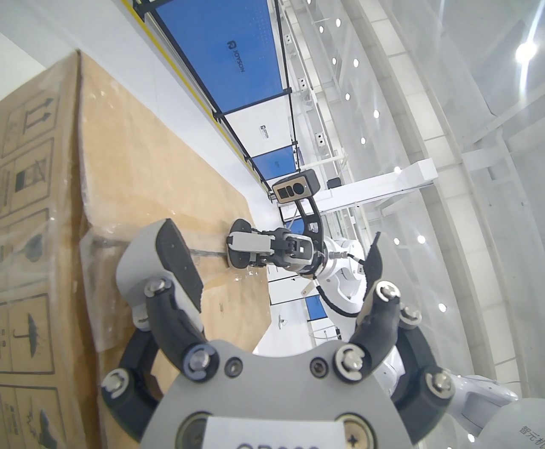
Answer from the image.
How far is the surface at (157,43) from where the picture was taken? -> About 5 feet
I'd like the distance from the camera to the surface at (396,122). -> About 17 feet
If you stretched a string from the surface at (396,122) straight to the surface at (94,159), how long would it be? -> About 21 feet
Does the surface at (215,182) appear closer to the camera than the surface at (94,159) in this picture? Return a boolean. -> False
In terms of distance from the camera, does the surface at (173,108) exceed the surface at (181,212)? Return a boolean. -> True
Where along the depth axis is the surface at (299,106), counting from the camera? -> About 20 feet
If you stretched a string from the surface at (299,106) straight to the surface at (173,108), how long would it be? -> About 18 feet
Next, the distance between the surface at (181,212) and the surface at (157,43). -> About 8 feet
